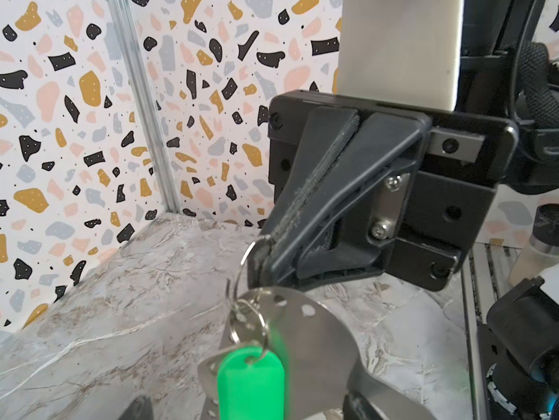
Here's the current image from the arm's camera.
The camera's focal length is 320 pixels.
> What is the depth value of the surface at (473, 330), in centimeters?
50.3 cm
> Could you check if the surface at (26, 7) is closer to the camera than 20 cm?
no
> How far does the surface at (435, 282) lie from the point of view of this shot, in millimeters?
145 mm
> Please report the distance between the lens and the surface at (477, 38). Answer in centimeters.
17.9 cm
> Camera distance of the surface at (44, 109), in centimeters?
57.2 cm
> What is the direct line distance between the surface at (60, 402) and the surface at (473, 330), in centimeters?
62.5 cm
